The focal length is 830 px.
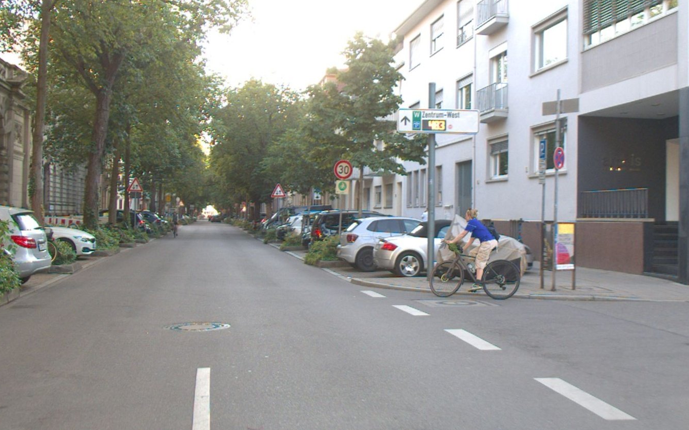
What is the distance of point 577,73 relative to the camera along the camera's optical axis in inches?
902

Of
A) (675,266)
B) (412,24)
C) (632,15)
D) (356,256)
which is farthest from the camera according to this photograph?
(412,24)

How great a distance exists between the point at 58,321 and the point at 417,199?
3065 centimetres

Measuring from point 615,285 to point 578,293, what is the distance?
1.90 m

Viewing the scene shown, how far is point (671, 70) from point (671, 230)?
433 centimetres

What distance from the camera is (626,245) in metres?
20.2

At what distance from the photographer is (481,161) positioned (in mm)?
30994

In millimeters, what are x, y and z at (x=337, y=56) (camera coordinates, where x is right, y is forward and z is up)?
(-208, 25702, 4708)

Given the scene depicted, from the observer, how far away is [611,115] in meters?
22.3

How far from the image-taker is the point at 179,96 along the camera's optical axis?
116ft

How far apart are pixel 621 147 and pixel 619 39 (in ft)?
11.1

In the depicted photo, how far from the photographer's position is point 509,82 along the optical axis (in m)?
28.2

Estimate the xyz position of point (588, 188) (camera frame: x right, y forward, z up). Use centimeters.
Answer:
(676, 2281, 70)

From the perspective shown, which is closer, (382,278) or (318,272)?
(382,278)

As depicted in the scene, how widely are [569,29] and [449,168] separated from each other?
1234cm

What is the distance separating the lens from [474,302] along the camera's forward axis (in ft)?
48.3

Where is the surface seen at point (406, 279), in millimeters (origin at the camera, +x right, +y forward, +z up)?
(1428, 19035, -1409)

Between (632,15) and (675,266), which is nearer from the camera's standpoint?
(675,266)

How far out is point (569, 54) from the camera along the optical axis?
77.7ft

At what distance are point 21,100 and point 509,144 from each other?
1028 inches

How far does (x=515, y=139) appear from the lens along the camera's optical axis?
27.6 meters

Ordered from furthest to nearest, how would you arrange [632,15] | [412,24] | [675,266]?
[412,24] → [632,15] → [675,266]

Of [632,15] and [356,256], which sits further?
[356,256]
